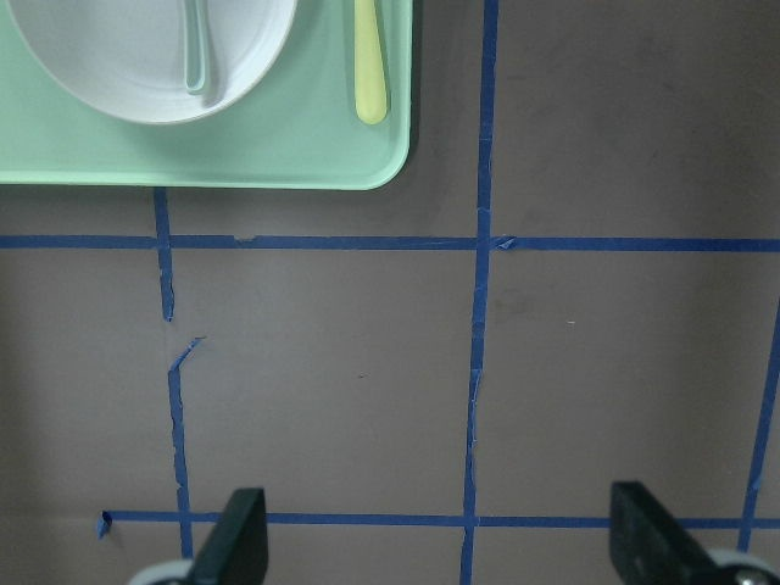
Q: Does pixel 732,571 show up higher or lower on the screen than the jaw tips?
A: lower
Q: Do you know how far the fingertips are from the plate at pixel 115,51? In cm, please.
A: approx. 38.9 cm
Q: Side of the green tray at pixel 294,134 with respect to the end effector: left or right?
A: left
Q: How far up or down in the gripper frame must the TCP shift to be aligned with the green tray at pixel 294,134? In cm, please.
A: 14.7 cm up
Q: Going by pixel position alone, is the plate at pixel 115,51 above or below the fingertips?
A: above
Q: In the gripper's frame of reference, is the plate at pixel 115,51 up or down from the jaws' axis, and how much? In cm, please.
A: 20.3 cm up
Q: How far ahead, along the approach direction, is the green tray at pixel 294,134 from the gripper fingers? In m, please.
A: approx. 0.270 m
